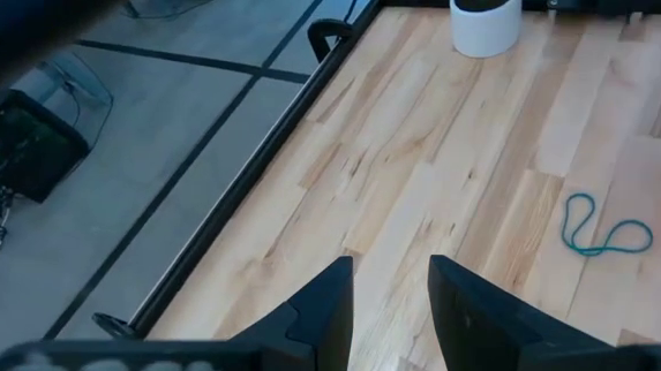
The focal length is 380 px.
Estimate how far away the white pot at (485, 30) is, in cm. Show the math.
True size ≈ 9.6 cm
Edge pixels: (452, 27), (519, 27)
Apparent size = 519 - 452 = 67 px
Distance = focal length * true size / apparent size = 380 * 9.6 / 67 = 54.4 cm
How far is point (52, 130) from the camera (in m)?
2.301
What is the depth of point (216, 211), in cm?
55.1
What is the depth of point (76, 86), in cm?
273.4
